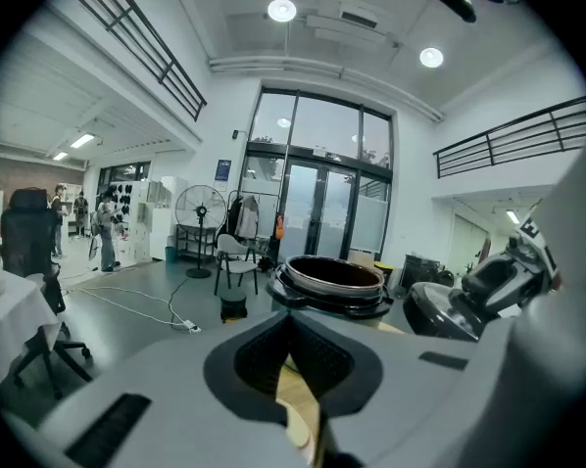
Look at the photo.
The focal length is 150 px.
Weighing the spot at (226,218) against the spot at (293,222) for camera distance, the nearer is the spot at (226,218).
The segment joining the spot at (379,147) and the spot at (367,163) has a length of seventy-five centimetres.
Along the camera's viewing axis, the spot at (379,147) is three hundred twenty-seven centimetres out.
